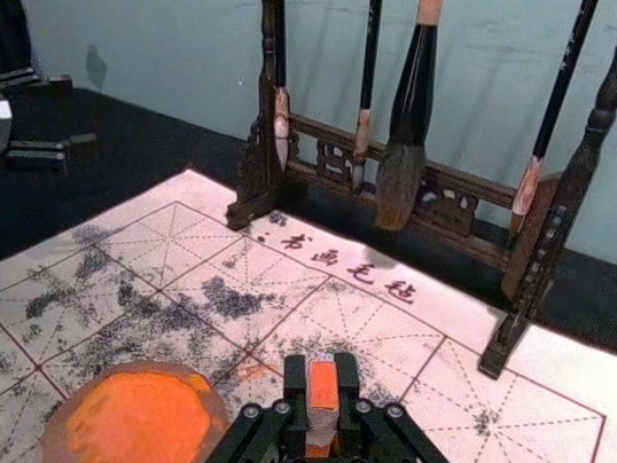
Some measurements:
From the viewpoint of this shot, is the block at pixel (322, 387) under 7 cm away?
a) No
b) Yes
=> a
Find the distance between the surface at (120, 447) and the camera.
a) 23.4 cm
b) 14.3 cm
=> a
How far away from the viewer does the surface at (610, 76) sit?
a) 22.5 cm
b) 15.6 cm
=> a
Find the distance between the surface at (90, 101) and the camera.
a) 119.7 cm
b) 200.1 cm
c) 42.8 cm
d) 71.5 cm
=> d
